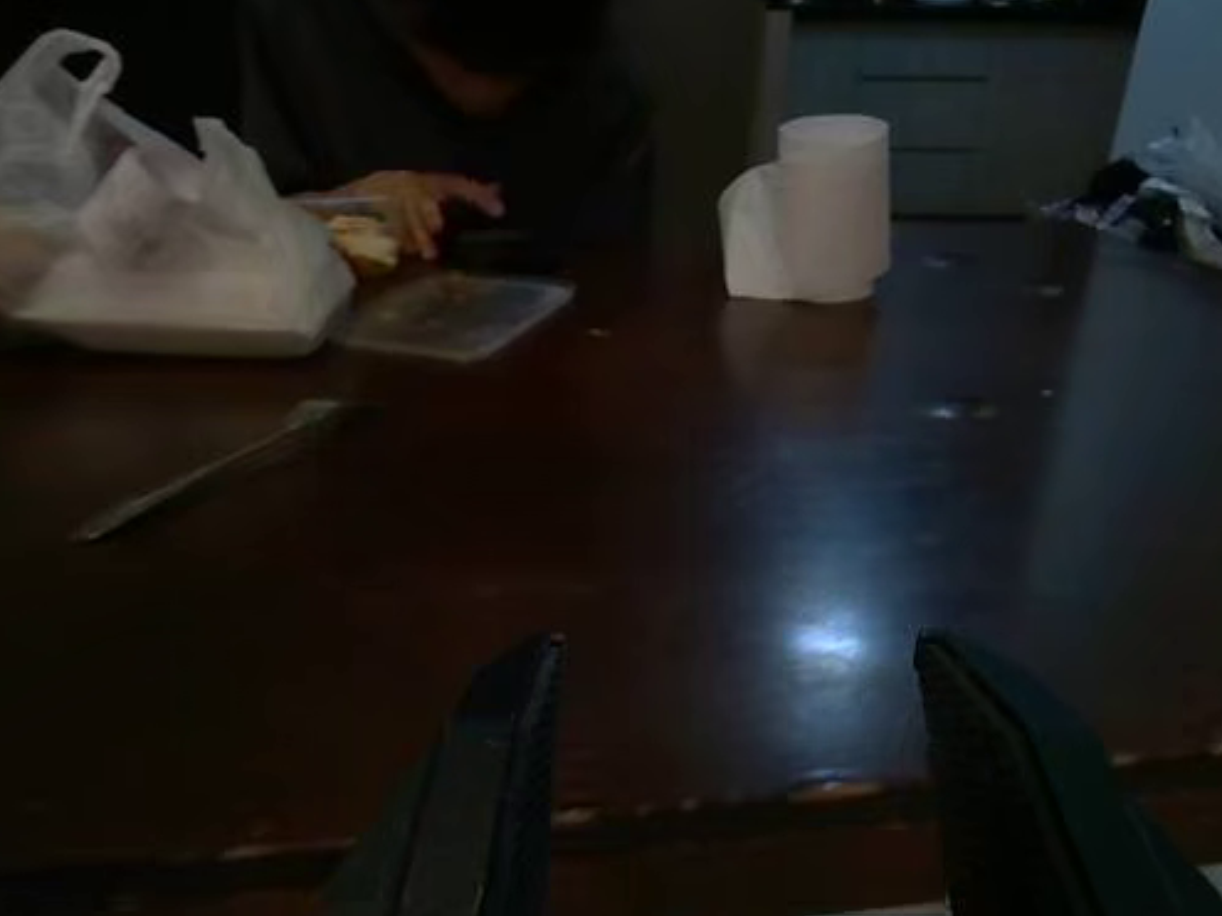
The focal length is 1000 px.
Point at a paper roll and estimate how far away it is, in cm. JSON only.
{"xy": [830, 208], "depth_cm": 69.4}
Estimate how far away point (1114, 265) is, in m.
0.80
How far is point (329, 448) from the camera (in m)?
0.49
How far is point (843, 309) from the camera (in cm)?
69.7
